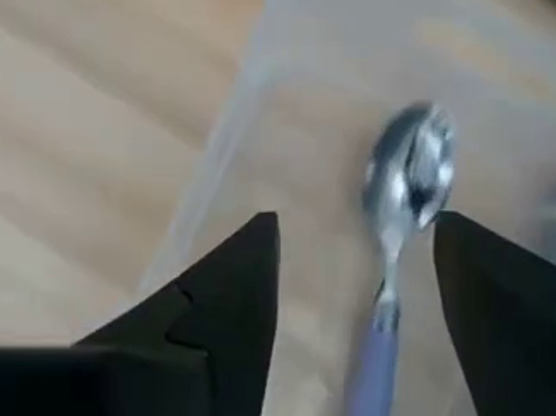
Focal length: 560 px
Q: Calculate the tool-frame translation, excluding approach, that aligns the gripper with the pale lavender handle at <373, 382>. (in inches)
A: 0.5 inches right / 4.1 inches down.
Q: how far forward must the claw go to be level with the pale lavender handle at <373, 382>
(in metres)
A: 0.067 metres.
